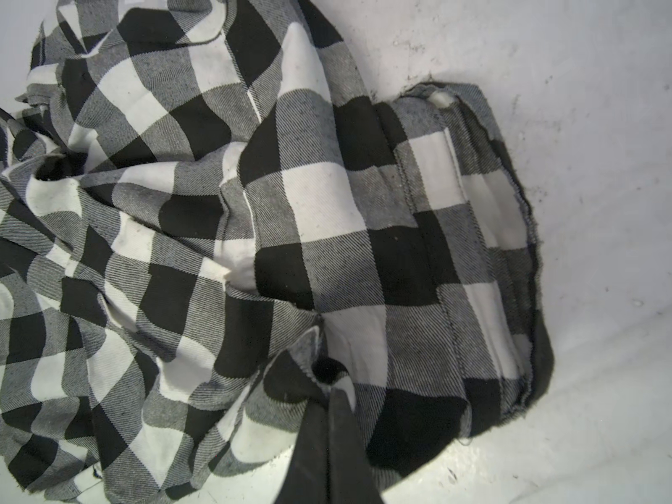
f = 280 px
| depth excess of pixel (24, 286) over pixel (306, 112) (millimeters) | 107 |
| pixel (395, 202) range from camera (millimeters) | 154 |
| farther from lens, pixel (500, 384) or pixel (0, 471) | pixel (0, 471) |
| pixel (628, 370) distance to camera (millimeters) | 138 |
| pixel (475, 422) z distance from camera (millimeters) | 134 |
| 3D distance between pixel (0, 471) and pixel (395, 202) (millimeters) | 471 |
